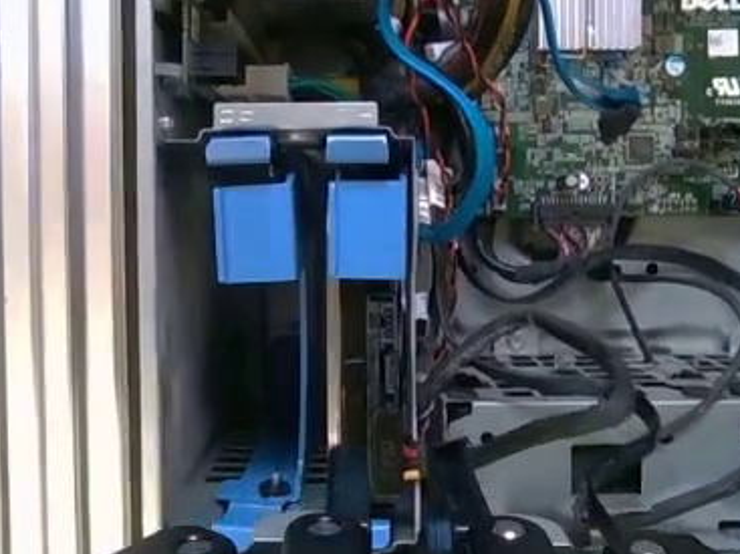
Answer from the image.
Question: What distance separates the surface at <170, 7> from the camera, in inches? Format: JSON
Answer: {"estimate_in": 8.7}

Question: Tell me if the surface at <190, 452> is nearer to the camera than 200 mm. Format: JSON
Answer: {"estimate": false}

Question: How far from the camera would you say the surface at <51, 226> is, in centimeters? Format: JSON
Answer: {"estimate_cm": 35.9}

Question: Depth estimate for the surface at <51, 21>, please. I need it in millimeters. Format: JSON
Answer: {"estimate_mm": 352}

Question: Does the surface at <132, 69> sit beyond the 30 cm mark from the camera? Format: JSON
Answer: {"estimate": false}

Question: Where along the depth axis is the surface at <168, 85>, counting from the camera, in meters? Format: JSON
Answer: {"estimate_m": 0.215}

